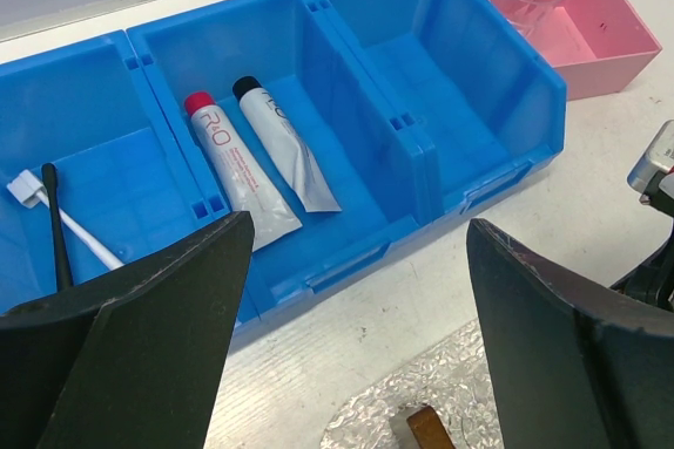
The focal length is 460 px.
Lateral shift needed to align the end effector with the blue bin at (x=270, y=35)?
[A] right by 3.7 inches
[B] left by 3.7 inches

B

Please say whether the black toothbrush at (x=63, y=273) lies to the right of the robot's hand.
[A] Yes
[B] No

B

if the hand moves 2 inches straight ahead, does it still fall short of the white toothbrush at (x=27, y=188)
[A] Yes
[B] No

A

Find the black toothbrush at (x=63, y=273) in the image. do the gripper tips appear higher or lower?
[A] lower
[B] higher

B

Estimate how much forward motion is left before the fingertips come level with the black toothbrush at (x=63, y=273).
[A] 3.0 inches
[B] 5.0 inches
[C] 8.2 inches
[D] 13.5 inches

A

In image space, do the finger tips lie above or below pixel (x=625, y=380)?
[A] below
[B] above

B

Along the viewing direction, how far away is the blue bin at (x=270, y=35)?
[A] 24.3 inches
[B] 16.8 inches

B

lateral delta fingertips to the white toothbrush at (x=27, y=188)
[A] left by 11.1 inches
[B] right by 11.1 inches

A

